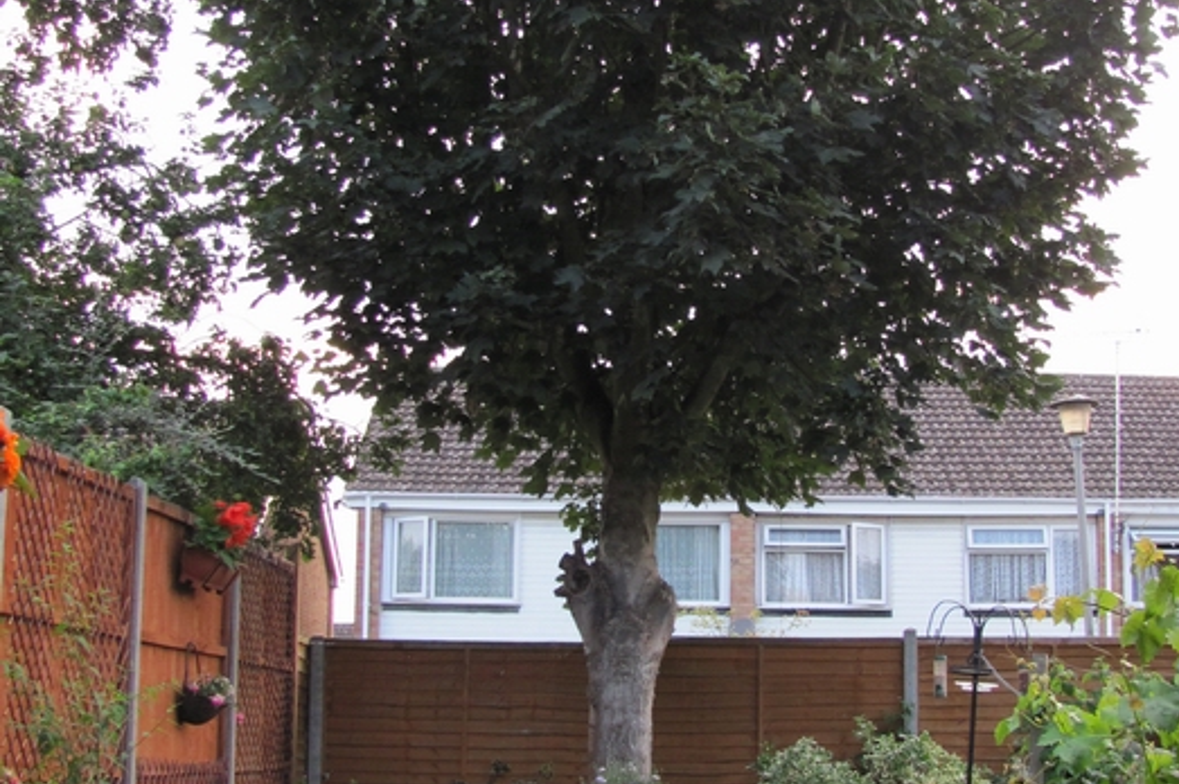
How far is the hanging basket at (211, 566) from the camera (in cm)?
983.6
